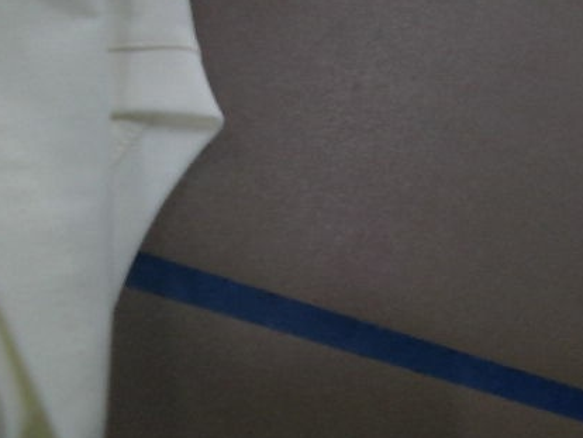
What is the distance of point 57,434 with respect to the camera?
0.158 metres

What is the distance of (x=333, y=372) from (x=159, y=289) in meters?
0.054

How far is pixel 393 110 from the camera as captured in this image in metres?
0.214

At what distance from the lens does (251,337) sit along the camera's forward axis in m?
0.181

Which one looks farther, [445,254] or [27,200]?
[445,254]

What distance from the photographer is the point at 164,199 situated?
0.184 m

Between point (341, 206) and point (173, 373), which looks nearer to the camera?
point (173, 373)

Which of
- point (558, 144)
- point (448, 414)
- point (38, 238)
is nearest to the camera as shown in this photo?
point (38, 238)

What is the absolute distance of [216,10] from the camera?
20.8cm

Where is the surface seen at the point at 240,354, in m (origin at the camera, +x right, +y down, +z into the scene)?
(-0.014, 0.037, 0.178)

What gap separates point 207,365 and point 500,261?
10.1 cm

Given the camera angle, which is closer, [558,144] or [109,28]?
[109,28]

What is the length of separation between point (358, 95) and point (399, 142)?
20 mm

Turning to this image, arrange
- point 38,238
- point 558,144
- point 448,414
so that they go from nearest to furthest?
point 38,238
point 448,414
point 558,144

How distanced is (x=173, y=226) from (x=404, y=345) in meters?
0.076

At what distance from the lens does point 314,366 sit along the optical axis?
0.183m

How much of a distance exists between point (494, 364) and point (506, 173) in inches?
2.58

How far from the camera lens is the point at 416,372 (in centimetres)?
19.0

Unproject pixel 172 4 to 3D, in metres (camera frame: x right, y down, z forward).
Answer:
(-0.035, -0.063, 0.200)

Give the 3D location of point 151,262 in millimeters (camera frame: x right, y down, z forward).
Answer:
(-38, 12, 179)

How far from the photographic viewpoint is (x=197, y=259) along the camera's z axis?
0.183 metres

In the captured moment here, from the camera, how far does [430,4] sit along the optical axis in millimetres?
230

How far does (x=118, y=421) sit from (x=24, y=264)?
1.80 inches
